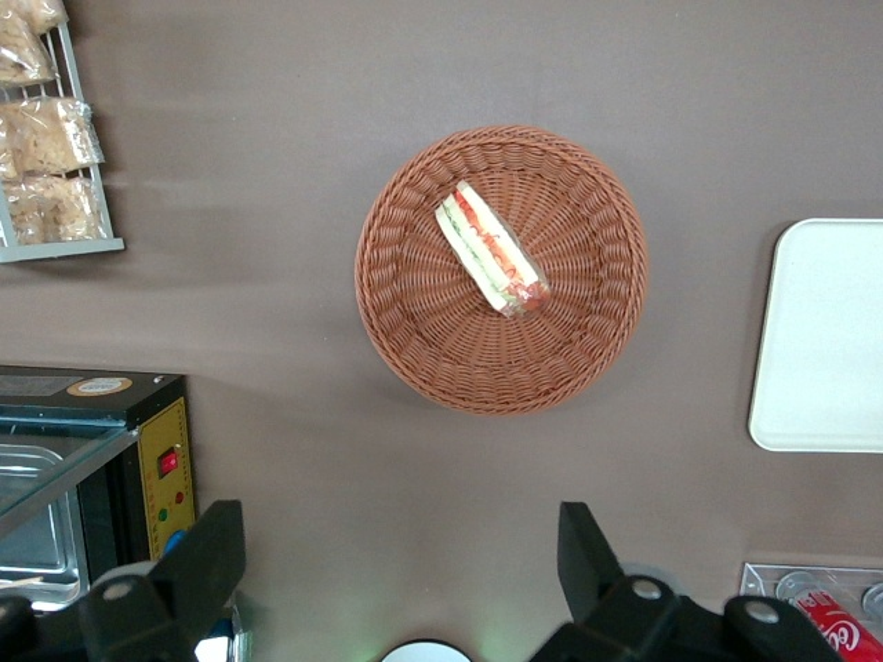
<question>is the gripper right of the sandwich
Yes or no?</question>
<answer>No</answer>
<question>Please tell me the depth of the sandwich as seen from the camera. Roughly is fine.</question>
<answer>19 inches</answer>
